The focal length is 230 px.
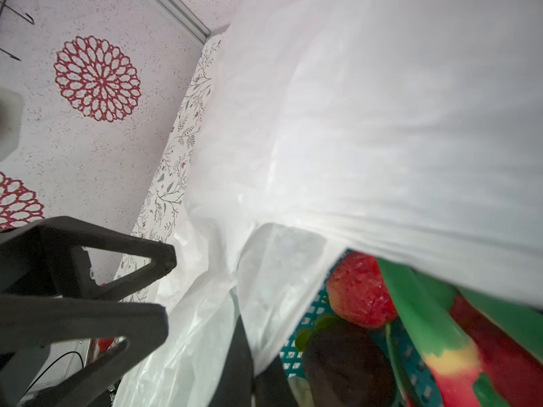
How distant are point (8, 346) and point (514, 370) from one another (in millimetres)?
181

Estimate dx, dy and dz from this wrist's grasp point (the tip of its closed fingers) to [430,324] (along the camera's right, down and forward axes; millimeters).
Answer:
(86, 7, 25)

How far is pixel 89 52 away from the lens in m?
0.472

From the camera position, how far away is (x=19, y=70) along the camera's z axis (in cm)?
40.7

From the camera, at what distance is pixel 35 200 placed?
0.479 m

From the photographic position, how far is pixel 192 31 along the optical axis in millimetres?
592

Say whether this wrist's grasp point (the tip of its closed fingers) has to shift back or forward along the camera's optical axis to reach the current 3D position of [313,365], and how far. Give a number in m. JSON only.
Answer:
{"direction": "forward", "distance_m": 0.064}

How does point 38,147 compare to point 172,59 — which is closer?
point 38,147

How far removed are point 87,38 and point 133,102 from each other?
14.3 centimetres

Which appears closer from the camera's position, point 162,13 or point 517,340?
point 517,340

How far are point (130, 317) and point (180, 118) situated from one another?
0.553 metres

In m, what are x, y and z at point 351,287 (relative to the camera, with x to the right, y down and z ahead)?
(0.057, 0.057, 0.171)

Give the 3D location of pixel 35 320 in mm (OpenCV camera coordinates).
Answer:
(-75, 35, 67)

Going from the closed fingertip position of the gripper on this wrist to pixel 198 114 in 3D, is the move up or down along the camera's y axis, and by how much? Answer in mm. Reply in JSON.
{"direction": "up", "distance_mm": 236}

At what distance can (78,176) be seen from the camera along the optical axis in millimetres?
521

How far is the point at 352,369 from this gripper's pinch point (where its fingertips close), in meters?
0.094

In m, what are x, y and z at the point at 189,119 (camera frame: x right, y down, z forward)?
(-0.196, -0.185, 0.521)

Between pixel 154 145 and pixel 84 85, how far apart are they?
0.633 ft

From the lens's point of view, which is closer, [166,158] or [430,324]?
[430,324]

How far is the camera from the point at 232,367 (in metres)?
0.066

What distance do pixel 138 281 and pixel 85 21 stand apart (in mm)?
605

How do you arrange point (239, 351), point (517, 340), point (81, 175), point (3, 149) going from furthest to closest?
point (81, 175) → point (3, 149) → point (517, 340) → point (239, 351)

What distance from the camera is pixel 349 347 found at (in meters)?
0.161

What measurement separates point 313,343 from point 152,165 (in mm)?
626

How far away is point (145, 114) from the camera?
582mm

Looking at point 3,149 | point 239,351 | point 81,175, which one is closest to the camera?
point 239,351

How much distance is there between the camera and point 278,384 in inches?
2.43
